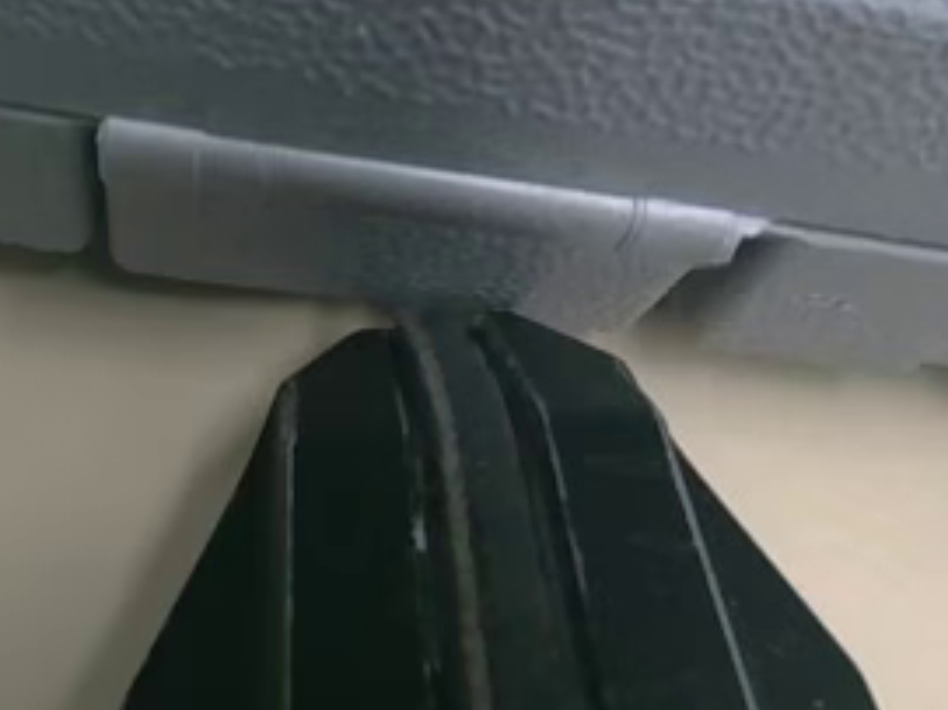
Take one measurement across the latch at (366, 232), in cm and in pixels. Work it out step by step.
Actual size ≈ 3.6 cm
Edges: (101, 193), (675, 279)
Size in the image = √((675 − 101)² + (279 − 193)²) = 580 px
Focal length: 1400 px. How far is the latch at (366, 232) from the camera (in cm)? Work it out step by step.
Depth = focal length × actual size ÷ size in the image = 1400 × 3.6 ÷ 580 = 8.7 cm
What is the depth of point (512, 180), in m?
0.081
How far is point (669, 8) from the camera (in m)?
0.069
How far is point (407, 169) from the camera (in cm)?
8.1
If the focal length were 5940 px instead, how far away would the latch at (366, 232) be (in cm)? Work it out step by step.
Depth = focal length × actual size ÷ size in the image = 5940 × 3.6 ÷ 580 = 36.9 cm
